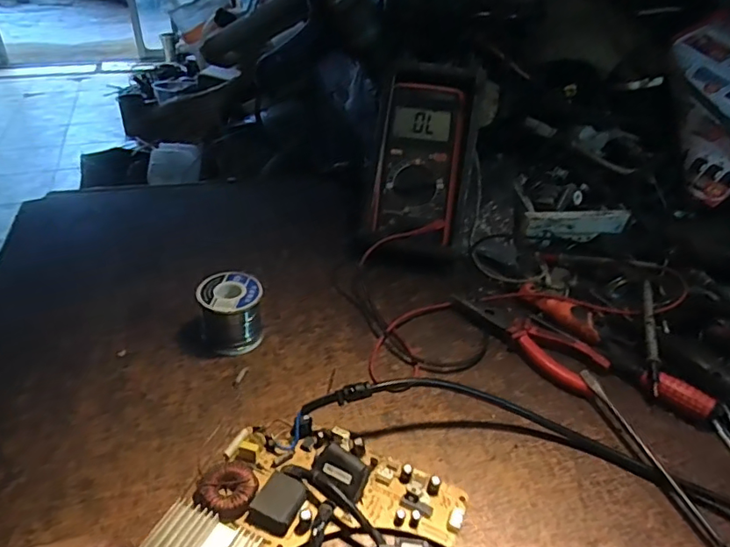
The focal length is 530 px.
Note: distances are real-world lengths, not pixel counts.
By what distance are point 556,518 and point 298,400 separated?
0.662 feet

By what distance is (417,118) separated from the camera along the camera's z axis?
0.580 m

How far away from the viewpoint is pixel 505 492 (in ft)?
1.211

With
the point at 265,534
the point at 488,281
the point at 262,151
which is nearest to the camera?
the point at 265,534

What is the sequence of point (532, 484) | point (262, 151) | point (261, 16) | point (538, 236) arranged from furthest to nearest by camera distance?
point (262, 151) > point (261, 16) > point (538, 236) > point (532, 484)

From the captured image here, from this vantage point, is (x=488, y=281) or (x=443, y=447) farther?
(x=488, y=281)

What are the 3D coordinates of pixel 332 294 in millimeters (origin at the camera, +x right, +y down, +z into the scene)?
(-33, 21, 527)

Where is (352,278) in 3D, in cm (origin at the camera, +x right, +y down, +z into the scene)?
(-1.3, 0.5, 55.0)

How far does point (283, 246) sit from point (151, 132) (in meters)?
2.405

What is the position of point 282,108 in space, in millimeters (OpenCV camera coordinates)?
(-312, -622, 1993)

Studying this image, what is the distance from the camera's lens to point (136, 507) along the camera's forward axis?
13.24 inches

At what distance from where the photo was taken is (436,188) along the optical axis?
57.0 centimetres

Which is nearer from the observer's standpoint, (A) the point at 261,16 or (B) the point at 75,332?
(B) the point at 75,332

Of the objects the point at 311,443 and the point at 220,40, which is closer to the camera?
the point at 311,443

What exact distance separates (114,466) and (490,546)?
0.252m

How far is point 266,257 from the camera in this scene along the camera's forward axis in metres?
0.570

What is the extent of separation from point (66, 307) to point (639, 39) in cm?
82.1

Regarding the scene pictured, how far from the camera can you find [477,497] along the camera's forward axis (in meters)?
0.364

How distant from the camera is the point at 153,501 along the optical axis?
34.0 centimetres

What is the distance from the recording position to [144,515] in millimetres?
332

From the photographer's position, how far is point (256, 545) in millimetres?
309

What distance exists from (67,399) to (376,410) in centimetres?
23.3

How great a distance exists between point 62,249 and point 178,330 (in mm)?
188
